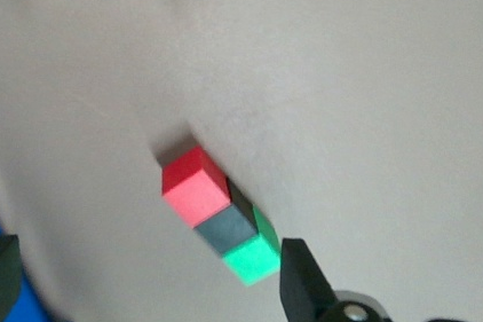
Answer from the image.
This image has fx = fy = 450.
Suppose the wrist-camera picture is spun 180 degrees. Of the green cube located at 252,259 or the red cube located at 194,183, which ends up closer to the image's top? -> the green cube
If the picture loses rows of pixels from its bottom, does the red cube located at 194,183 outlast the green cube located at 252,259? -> yes
